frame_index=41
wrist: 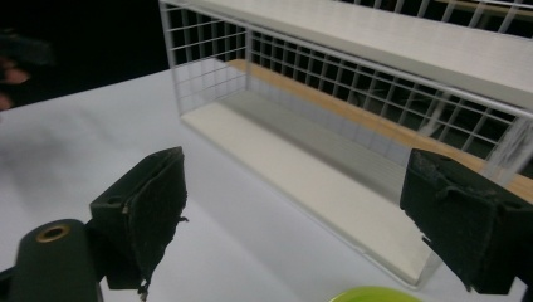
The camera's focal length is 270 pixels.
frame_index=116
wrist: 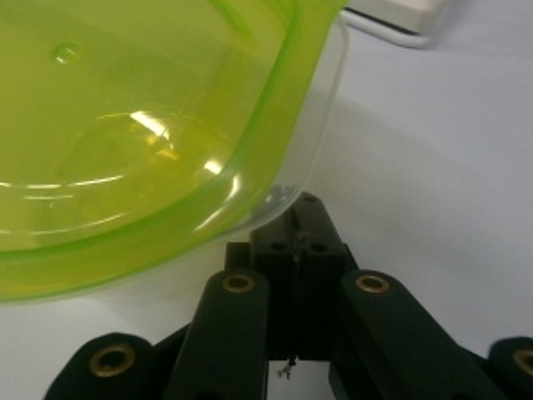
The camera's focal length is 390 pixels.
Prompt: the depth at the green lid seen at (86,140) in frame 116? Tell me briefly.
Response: The camera is 13.0 centimetres from the green lid seen at (86,140) in frame 116.

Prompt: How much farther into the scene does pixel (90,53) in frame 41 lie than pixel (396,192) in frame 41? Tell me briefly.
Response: The gap is 28.0 centimetres.

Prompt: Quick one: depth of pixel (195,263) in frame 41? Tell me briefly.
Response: Roughly 26.8 centimetres from the viewpoint.

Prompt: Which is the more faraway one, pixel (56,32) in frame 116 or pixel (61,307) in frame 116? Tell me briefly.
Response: I think pixel (56,32) in frame 116.

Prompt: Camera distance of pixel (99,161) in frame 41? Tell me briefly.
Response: Estimated at 37.6 centimetres.

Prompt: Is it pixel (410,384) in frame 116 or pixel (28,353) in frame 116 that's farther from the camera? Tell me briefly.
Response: Pixel (28,353) in frame 116 is the more distant one.

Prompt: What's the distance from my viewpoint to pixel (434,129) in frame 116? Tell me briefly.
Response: The depth is 14.1 centimetres.

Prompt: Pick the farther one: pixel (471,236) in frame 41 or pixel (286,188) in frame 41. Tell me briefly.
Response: Pixel (286,188) in frame 41 sits farther back.

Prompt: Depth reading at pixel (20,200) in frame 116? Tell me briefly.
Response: It's roughly 11.6 centimetres from the lens.

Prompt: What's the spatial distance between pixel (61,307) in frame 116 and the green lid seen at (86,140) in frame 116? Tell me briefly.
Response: My estimate is 6.0 centimetres.

